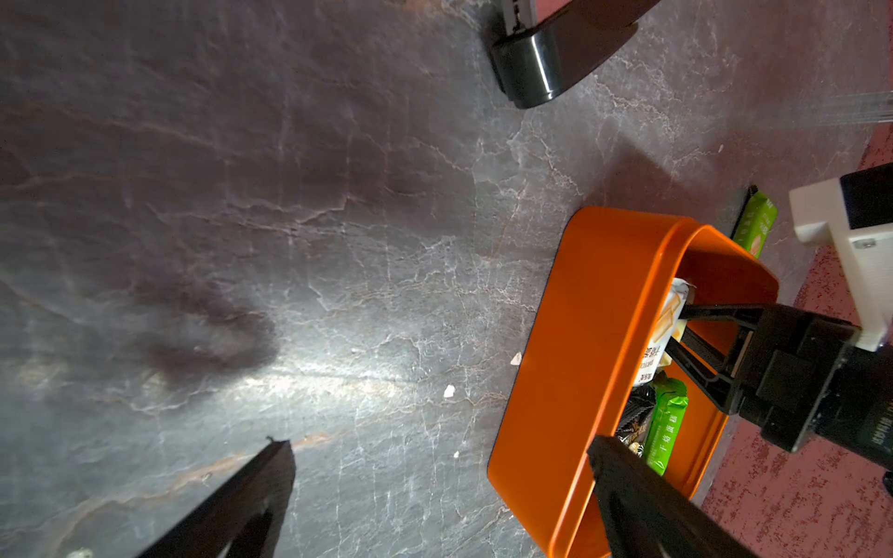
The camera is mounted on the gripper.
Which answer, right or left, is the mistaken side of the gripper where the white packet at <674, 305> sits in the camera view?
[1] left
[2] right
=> [1]
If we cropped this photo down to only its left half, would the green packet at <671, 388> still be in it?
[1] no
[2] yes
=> [1]
